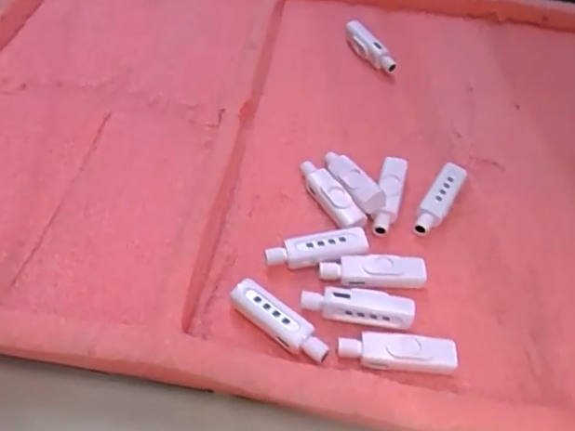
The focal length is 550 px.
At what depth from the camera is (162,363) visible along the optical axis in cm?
24.7

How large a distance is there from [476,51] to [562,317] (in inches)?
9.35

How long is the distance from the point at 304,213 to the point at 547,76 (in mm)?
243

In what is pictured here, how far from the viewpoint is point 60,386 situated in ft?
0.88

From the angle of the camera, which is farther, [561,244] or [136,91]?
[136,91]

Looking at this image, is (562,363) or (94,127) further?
(94,127)

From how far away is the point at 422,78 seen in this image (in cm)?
41.3

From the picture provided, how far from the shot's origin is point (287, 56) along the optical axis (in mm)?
418

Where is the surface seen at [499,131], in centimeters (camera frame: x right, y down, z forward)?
(14.9, -5.9, 38.5)

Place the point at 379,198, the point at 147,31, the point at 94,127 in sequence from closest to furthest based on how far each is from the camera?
the point at 379,198 → the point at 94,127 → the point at 147,31

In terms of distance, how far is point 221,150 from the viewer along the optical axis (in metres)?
0.35

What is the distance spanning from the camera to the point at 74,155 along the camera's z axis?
34.5 cm

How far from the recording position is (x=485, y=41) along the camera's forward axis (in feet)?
1.48

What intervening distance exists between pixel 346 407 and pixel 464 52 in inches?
12.51

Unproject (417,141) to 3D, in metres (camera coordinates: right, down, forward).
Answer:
(0.091, -0.052, 0.382)

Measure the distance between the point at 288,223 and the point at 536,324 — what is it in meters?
0.15

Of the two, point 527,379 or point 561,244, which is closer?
point 527,379

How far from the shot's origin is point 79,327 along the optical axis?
25.5cm

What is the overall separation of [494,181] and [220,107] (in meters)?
0.19

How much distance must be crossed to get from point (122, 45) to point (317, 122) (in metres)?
0.16

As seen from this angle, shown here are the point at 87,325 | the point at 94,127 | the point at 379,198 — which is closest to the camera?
the point at 87,325

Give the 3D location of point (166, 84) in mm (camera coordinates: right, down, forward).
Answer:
(-86, -93, 386)

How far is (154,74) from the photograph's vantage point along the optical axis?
15.35 inches
